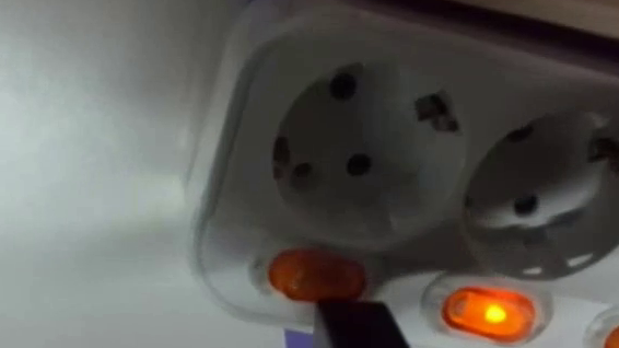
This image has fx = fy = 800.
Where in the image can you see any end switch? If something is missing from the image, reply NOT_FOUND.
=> (315, 276)
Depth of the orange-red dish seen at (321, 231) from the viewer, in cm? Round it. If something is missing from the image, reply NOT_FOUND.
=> NOT_FOUND
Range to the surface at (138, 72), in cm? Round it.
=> Roughly 19 cm from the viewpoint.
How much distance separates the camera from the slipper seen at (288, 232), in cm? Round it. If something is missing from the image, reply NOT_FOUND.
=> NOT_FOUND
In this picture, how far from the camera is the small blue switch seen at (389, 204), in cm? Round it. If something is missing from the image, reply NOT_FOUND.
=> NOT_FOUND
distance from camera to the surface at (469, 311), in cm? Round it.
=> 19 cm, roughly.
